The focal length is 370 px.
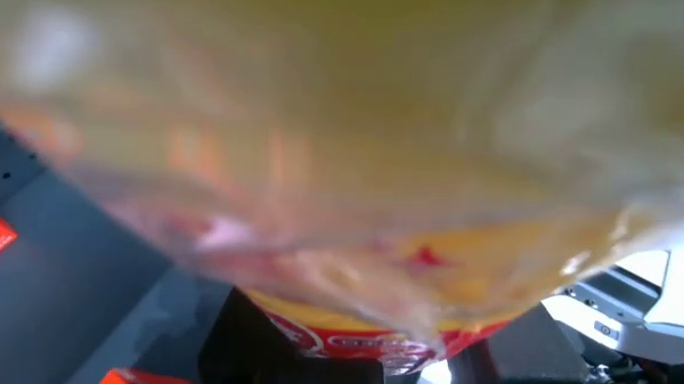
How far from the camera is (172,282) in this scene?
10.75 inches

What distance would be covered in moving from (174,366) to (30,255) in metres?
0.15

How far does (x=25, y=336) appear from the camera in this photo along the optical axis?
248mm

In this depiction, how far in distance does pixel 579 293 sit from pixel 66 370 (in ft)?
1.44

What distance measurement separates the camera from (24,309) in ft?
0.84

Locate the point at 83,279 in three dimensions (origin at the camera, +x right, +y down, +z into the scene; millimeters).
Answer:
(-189, 64, 270)

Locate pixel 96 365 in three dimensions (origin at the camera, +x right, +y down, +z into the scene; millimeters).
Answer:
(-161, 114, 240)

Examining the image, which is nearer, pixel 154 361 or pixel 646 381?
pixel 154 361

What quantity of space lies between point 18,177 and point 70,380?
176 millimetres

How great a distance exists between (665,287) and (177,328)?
43.4 cm

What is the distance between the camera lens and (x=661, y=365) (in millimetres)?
319

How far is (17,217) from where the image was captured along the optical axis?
0.30m

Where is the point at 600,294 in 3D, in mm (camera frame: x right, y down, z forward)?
(256, 102, 371)

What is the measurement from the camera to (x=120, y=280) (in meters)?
0.27

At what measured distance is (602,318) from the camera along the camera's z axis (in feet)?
1.16

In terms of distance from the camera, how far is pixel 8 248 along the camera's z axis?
11.08 inches

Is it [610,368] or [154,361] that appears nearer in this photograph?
[154,361]

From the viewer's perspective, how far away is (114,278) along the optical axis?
0.27 m

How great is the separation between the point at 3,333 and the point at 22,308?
0.057 ft
